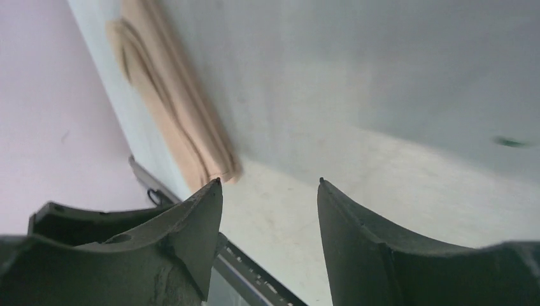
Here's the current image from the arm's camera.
Depth reading at pixel (167, 32)? I need it in centimetres. Just the number. -> 28.3
camera to pixel (256, 76) distance pls
I need it in centimetres. Just the number. -> 21.2
I want to know how far pixel (360, 209) is from the camera. I need it in centimetres. Just the number. -> 10.1
How far is pixel (199, 215) from me, looking through this camera? I need it in centimetres. Just the number. -> 10.0
Looking at this photo, what's the depth of pixel (370, 55)? I need it in centimetres. Just the number. -> 13.9
Of pixel (438, 191) and pixel (235, 213), which one is farther from the camera? -> pixel (235, 213)
Taking depth into account, what's the distance between pixel (167, 32) and pixel (256, 76)? I need it in centimetres. Just the number. -> 13.8
